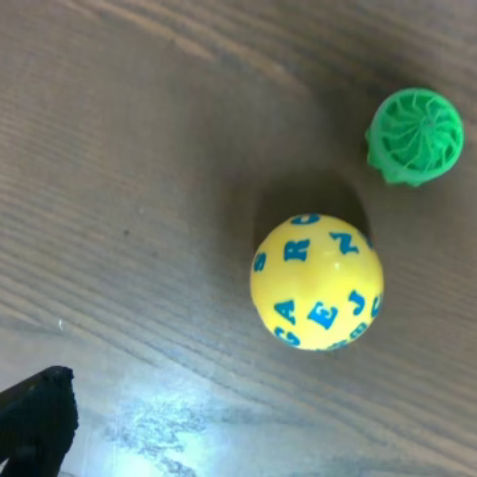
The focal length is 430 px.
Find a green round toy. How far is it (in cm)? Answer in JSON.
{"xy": [414, 134], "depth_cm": 23.3}
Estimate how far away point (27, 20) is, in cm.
25.6
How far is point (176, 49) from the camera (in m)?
0.259
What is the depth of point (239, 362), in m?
0.242
